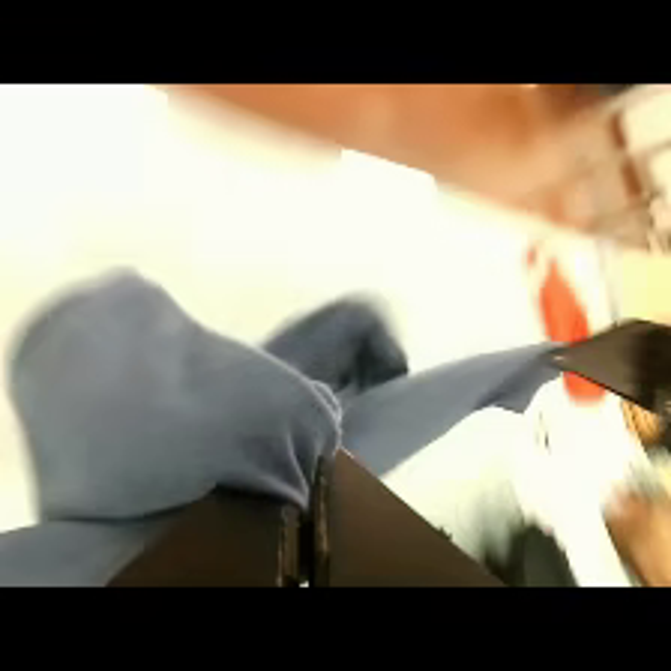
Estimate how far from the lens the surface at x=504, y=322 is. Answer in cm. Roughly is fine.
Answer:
109 centimetres
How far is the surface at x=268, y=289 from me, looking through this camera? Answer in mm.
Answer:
680 millimetres
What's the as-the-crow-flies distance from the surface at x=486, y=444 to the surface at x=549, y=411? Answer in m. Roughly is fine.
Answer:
0.25 metres
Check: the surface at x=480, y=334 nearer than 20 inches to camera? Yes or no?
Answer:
No
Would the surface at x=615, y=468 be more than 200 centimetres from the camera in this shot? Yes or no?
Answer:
No
